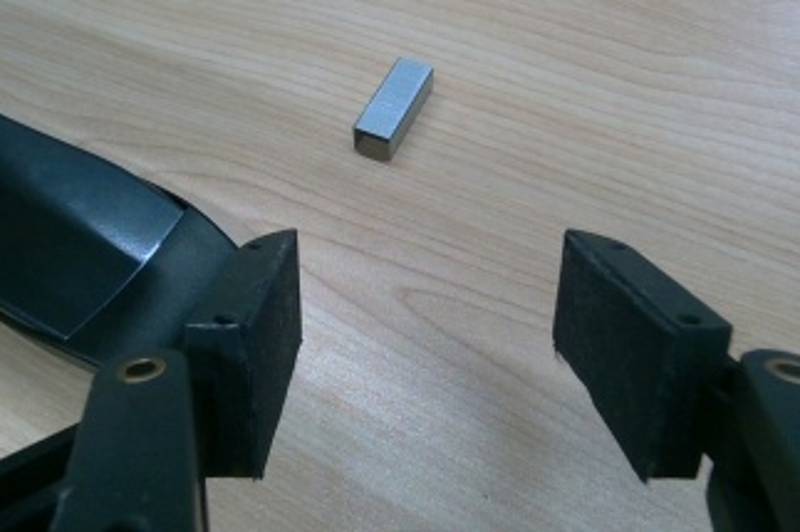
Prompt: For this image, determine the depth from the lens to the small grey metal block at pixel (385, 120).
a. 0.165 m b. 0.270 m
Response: a

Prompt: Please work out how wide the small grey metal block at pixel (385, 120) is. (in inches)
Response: 0.6 in

